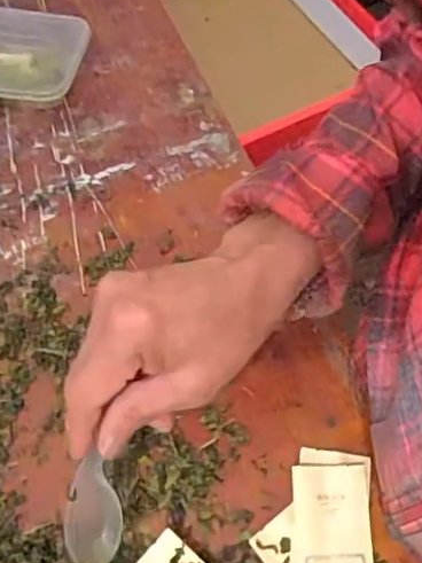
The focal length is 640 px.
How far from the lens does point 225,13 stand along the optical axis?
3.839 feet

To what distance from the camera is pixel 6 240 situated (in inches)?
22.18

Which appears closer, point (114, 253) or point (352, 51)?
point (114, 253)

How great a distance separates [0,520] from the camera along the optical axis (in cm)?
45.7

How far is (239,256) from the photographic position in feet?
1.15

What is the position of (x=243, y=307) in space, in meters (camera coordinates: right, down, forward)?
(0.017, 0.013, 0.327)

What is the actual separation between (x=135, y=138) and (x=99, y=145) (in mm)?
35

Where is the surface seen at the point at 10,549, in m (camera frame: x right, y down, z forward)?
(-0.132, 0.178, 0.444)

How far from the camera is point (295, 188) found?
0.35m

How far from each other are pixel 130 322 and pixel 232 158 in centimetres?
32.7

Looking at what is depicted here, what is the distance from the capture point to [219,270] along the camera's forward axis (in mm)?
338

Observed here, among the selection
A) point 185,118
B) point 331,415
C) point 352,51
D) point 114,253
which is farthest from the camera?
point 352,51

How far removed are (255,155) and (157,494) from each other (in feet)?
1.64

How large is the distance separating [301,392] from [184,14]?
0.87 meters

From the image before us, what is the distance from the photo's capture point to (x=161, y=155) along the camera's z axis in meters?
0.60

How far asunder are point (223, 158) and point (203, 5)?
2.146ft

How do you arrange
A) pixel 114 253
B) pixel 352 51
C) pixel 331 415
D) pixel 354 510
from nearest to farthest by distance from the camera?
pixel 354 510, pixel 331 415, pixel 114 253, pixel 352 51

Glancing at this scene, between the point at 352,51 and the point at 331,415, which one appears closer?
the point at 331,415

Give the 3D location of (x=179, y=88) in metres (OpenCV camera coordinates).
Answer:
(-0.031, -0.195, 0.646)

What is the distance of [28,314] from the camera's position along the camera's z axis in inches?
20.84

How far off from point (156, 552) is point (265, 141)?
553mm

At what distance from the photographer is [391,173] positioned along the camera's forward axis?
14.33 inches
